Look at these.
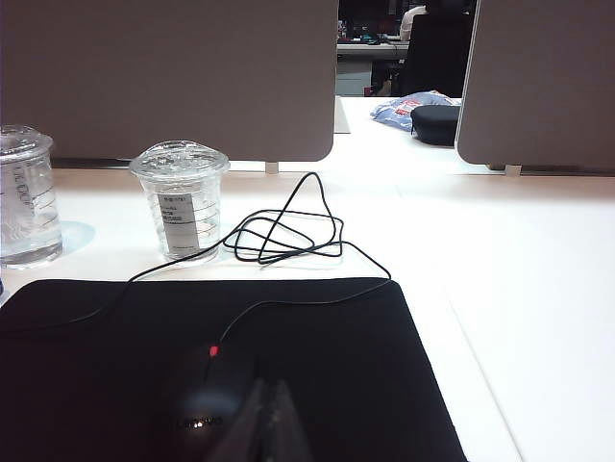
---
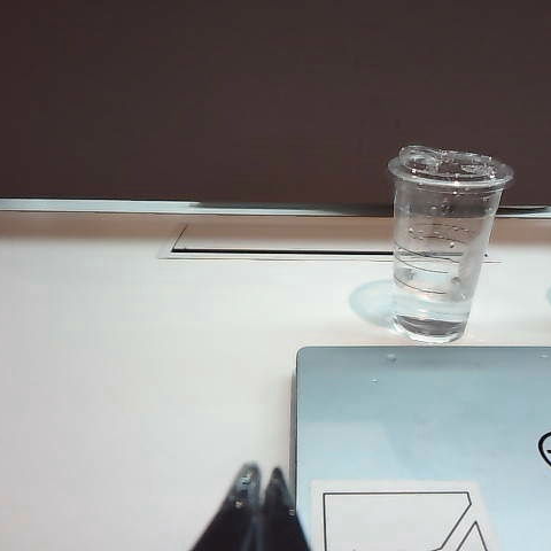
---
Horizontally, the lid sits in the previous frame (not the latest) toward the left.
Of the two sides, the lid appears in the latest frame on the right.
